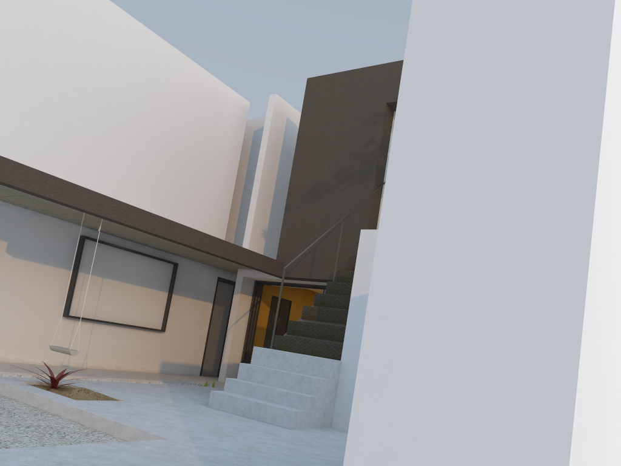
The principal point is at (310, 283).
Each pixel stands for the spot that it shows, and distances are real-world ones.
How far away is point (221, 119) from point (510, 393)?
1044 centimetres

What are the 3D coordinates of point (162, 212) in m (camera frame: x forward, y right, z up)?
(9.66, -2.66, 1.29)

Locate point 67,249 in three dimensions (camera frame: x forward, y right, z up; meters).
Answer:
(8.21, -3.72, 0.52)

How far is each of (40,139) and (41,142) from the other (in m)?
0.05

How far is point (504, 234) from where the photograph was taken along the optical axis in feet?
3.87

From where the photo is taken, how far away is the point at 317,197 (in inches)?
366

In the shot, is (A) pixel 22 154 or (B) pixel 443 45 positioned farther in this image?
(A) pixel 22 154

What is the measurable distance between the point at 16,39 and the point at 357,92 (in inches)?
206

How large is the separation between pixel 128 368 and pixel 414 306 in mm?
8801

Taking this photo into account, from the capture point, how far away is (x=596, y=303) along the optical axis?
1.21 meters

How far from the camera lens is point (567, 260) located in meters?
1.10

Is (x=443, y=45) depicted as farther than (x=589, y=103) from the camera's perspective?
Yes

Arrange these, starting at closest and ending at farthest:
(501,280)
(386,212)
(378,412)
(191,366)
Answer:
(501,280) → (378,412) → (386,212) → (191,366)

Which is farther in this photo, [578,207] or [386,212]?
[386,212]

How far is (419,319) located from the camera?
1.25m

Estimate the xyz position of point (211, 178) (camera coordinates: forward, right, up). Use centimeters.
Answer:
(1058, -196, 208)

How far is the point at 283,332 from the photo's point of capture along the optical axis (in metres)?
11.5

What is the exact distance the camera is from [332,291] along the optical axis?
7.60 meters

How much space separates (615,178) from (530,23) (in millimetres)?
441

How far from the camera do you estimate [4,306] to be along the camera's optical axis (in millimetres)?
7497

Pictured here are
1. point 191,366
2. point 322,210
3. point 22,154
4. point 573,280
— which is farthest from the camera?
point 191,366

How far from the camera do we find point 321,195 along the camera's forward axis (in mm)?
9247

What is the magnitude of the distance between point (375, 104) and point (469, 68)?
8103mm
